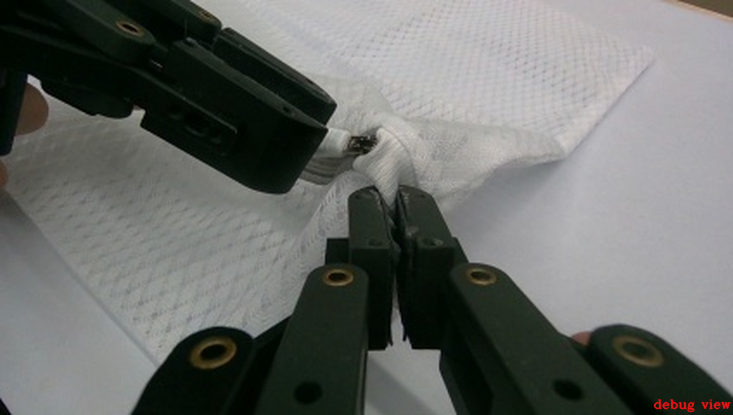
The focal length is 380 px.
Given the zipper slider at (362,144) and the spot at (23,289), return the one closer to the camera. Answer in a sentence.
Looking at the zipper slider at (362,144) and the spot at (23,289), what sits nearer the lens is the zipper slider at (362,144).
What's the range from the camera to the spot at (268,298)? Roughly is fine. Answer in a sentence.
The distance from the camera to the spot at (268,298) is 5 in.
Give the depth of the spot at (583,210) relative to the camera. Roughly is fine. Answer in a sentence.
The picture puts the spot at (583,210) at a depth of 7 in.
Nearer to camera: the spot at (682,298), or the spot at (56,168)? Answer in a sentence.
The nearer to the camera, of the spot at (682,298) and the spot at (56,168), is the spot at (682,298).
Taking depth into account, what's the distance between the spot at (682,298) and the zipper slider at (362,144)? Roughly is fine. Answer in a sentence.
A straight line from the spot at (682,298) to the zipper slider at (362,144) would be 6 in long.
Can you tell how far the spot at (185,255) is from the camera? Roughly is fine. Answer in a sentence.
From the lens, the spot at (185,255) is about 6 in away.
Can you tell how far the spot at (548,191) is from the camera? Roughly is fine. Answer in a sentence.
From the viewpoint of this photo, the spot at (548,191) is 7 in away.
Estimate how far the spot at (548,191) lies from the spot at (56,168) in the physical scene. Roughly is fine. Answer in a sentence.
From the spot at (56,168) to the spot at (548,191) it is 9 in.
